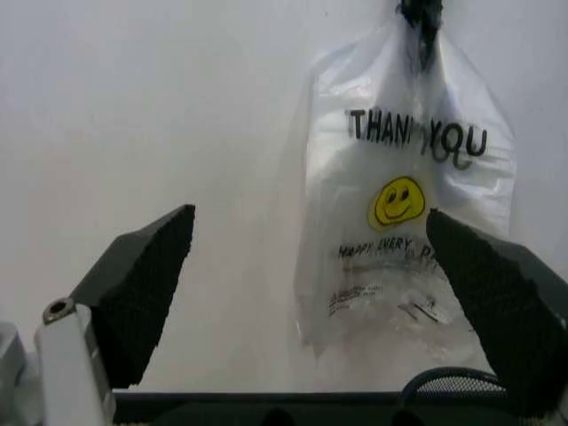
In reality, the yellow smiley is 6.4 centimetres wide.
